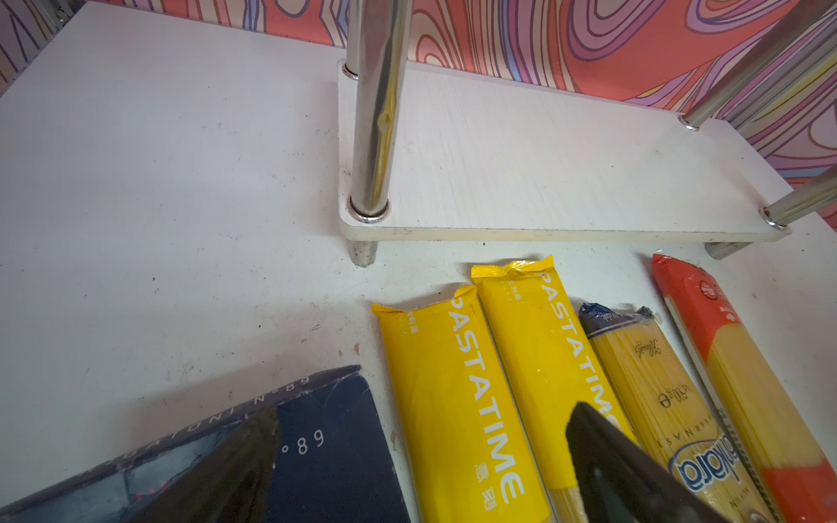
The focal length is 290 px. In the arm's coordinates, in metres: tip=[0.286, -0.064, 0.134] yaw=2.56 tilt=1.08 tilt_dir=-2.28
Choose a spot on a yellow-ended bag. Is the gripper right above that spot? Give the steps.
Yellow-ended bag: pixel (475, 471)
Spot straight below the gripper: (387, 442)
Gap right in the image ≈ 0.060 m
Gap up in the image ≈ -0.011 m
Image right, in the arm's axes = (cos(yaw), sin(yaw)) = (cos(2.56), sin(2.56)) = (-0.836, 0.549)
Image up, in the arm's axes = (-sin(yaw), cos(yaw)) = (-0.549, -0.836)
Move = gap right * image right + gap up * image up = 0.060 * (-0.836, 0.549) + (-0.011) * (-0.549, -0.836) = (-0.044, 0.042) m
Target = tip + move = (0.286, -0.064) + (-0.044, 0.042) = (0.242, -0.022) m
Length of the move = sqrt((-0.044)^2 + 0.042^2) = 0.061 m
Lined up (within 0.02 m)? 0.061 >= 0.02, so no
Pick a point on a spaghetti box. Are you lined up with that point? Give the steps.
Spaghetti box: pixel (286, 458)
Spot straight below the gripper: (387, 442)
Gap right in the image ≈ -0.045 m
Gap up in the image ≈ -0.006 m
Image right, in the arm's axes = (cos(yaw), sin(yaw)) = (cos(2.56), sin(2.56)) = (-0.836, 0.549)
Image up, in the arm's axes = (-sin(yaw), cos(yaw)) = (-0.549, -0.836)
Move = gap right * image right + gap up * image up = -0.045 * (-0.836, 0.549) + (-0.006) * (-0.549, -0.836) = (0.041, -0.020) m
Target = tip + move = (0.286, -0.064) + (0.041, -0.020) = (0.327, -0.084) m
Length of the move = sqrt(0.041^2 + (-0.020)^2) = 0.046 m
Lined up (within 0.02 m)? 0.046 >= 0.02, so no
